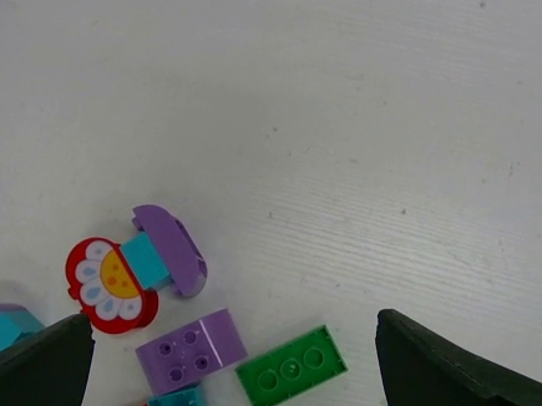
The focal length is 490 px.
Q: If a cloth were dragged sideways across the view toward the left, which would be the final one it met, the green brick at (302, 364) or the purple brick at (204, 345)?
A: The purple brick.
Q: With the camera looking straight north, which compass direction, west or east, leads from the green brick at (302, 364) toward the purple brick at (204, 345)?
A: West.
